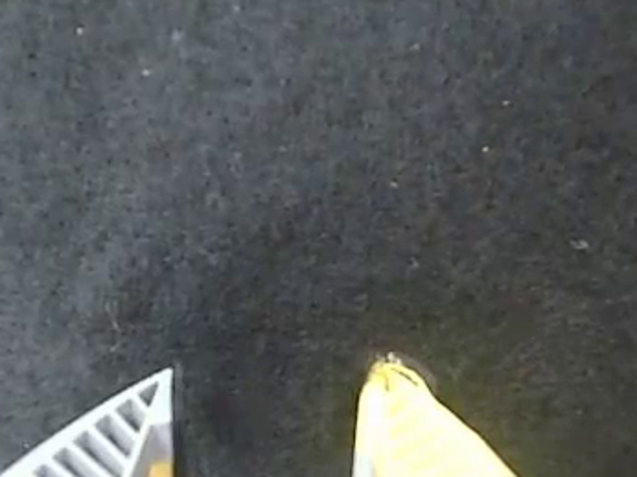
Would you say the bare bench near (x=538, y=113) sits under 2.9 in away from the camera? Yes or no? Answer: no
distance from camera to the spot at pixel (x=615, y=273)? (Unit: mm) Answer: Around 133 mm.
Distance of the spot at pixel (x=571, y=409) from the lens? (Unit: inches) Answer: Close to 5.3 in.
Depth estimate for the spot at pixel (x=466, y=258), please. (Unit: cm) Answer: I'd say 13.4 cm.
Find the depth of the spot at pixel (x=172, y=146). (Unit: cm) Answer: About 13.4 cm.
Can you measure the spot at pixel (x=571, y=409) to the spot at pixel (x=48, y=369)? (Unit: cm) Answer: It comes to 8.6 cm.
